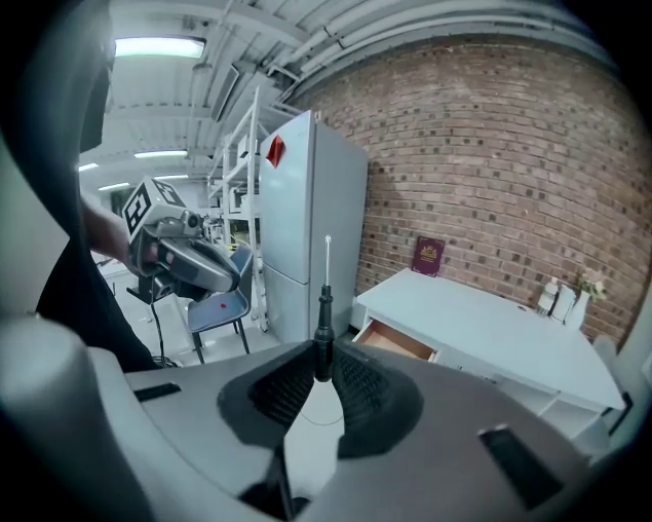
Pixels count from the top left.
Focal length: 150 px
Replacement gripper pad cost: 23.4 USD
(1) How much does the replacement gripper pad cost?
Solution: The replacement gripper pad costs 23.4 USD.
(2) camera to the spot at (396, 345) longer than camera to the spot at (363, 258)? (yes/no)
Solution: no
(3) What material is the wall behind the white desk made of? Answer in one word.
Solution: Brick
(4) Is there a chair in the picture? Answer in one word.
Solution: Yes
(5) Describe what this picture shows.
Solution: A wide-angle view from a gripper holding a thin tool with a black handle, in a room with a tall pale fridge, a blue chair, a white desk with a drawer pulled out, and a person on the left holding a device.
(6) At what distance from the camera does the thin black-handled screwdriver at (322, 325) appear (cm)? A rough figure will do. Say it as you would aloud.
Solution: eleven centimetres
